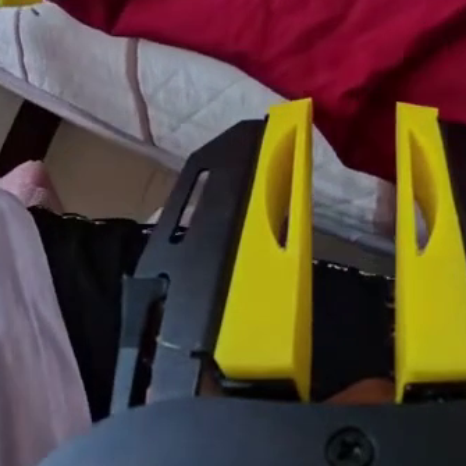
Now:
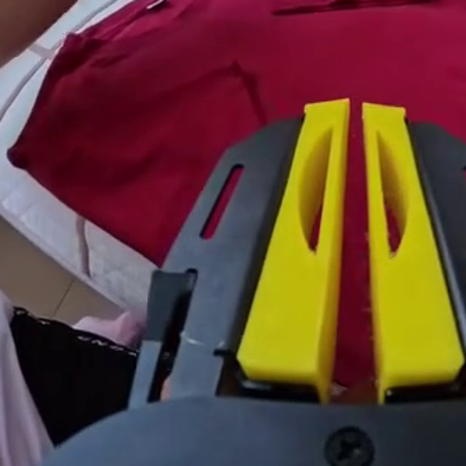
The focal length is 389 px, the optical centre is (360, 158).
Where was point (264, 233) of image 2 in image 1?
moved
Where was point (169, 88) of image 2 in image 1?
out of view
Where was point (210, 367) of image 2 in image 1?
on the gripper
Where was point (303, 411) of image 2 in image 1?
on the gripper
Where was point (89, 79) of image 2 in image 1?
out of view
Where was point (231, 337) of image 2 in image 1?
on the gripper
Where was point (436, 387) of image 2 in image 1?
on the gripper
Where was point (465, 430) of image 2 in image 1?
on the gripper
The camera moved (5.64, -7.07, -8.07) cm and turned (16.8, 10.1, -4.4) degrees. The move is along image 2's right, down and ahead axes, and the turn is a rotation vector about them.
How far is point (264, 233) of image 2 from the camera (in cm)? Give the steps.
In image 1: it moved, so can't triangulate
Depth ≈ 8.0 cm
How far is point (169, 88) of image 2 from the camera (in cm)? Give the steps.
In image 1: out of view, so can't triangulate
Depth ≈ 35.6 cm
